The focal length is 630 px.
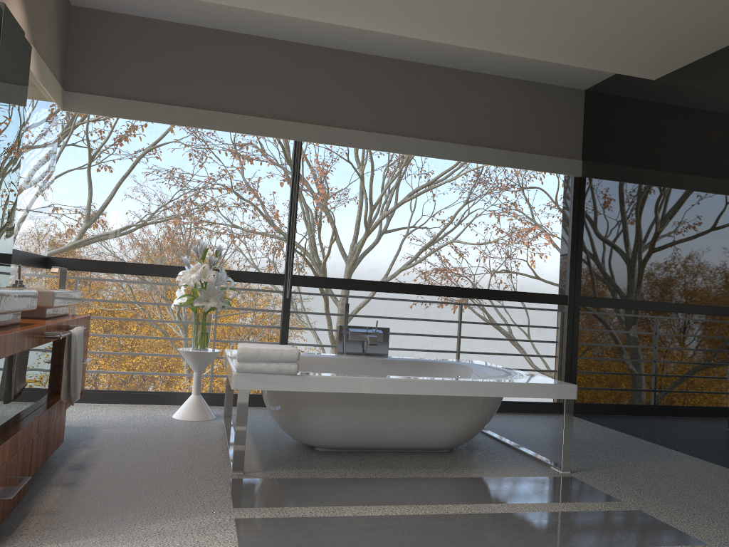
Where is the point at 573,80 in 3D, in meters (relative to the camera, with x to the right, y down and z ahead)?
(1.88, -1.67, 5.67)

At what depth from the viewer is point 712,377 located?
4.17 m

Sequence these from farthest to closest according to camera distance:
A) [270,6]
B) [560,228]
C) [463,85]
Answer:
[560,228]
[463,85]
[270,6]

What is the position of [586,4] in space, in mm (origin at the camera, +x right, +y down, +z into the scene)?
(1349, -1591, 3828)

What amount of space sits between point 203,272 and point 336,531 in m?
2.46

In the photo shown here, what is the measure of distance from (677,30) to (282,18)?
2.76m

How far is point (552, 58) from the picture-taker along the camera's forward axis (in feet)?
15.3

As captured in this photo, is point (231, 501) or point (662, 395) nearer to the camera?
point (231, 501)

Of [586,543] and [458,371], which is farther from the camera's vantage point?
[458,371]

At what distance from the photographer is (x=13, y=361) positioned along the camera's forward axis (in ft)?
8.16

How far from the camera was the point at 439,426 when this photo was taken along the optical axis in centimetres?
373

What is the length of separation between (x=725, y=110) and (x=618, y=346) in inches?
76.9

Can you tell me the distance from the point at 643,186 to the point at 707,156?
65cm

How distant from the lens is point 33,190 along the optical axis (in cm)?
560

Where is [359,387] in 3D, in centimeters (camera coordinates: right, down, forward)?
(-2, 63, 332)

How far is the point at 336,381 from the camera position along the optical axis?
3289mm

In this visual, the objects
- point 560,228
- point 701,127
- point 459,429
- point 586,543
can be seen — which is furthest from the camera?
point 560,228

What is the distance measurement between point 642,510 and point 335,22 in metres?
3.46

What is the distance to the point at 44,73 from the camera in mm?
4171

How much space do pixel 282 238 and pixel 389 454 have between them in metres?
15.0

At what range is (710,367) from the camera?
419cm

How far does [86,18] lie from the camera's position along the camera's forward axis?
4823mm

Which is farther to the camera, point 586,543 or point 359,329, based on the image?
point 359,329
